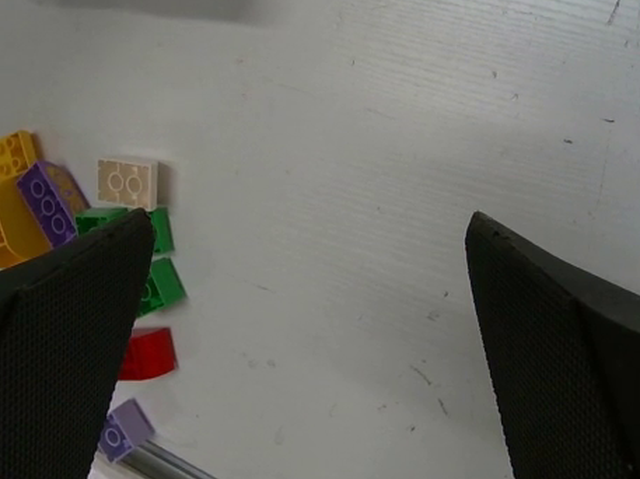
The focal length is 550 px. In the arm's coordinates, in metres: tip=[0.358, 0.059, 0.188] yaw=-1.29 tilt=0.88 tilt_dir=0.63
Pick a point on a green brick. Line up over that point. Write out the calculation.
Green brick: at (164, 289)
Spot straight below the gripper: (439, 170)
Offset right in the picture: about -0.185 m
Offset up in the picture: about -0.088 m
Picture right, in the arm's axes = (cos(yaw), sin(yaw)) = (cos(-1.29), sin(-1.29)) = (0.277, -0.961)
Picture up, in the arm's axes = (-sin(yaw), cos(yaw)) = (0.961, 0.277)
Move = offset right * picture right + offset up * picture up = -0.185 * (0.277, -0.961) + (-0.088) * (0.961, 0.277) = (-0.136, 0.153) m
Target = tip + move = (0.358, 0.059) + (-0.136, 0.153) = (0.222, 0.212) m
Distance to move = sqrt((-0.136)^2 + 0.153^2) = 0.205 m
Lined up before moving (within 0.02 m)? 0.205 >= 0.02, so no
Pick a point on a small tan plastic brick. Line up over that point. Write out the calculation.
Small tan plastic brick: at (126, 179)
Spot straight below the gripper: (439, 170)
Offset right in the picture: about -0.210 m
Offset up in the picture: about -0.013 m
Picture right, in the arm's axes = (cos(yaw), sin(yaw)) = (cos(-1.29), sin(-1.29)) = (0.277, -0.961)
Picture up, in the arm's axes = (-sin(yaw), cos(yaw)) = (0.961, 0.277)
Move = offset right * picture right + offset up * picture up = -0.210 * (0.277, -0.961) + (-0.013) * (0.961, 0.277) = (-0.071, 0.198) m
Target = tip + move = (0.358, 0.059) + (-0.071, 0.198) = (0.287, 0.257) m
Distance to move = sqrt((-0.071)^2 + 0.198^2) = 0.210 m
Lined up before moving (within 0.02 m)? 0.210 >= 0.02, so no
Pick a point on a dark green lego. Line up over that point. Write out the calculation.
Dark green lego: at (164, 245)
Spot straight below the gripper: (439, 170)
Offset right in the picture: about -0.190 m
Offset up in the picture: about -0.060 m
Picture right, in the arm's axes = (cos(yaw), sin(yaw)) = (cos(-1.29), sin(-1.29)) = (0.277, -0.961)
Picture up, in the arm's axes = (-sin(yaw), cos(yaw)) = (0.961, 0.277)
Move = offset right * picture right + offset up * picture up = -0.190 * (0.277, -0.961) + (-0.060) * (0.961, 0.277) = (-0.110, 0.166) m
Target = tip + move = (0.358, 0.059) + (-0.110, 0.166) = (0.248, 0.225) m
Distance to move = sqrt((-0.110)^2 + 0.166^2) = 0.199 m
Lined up before moving (within 0.02 m)? 0.199 >= 0.02, so no
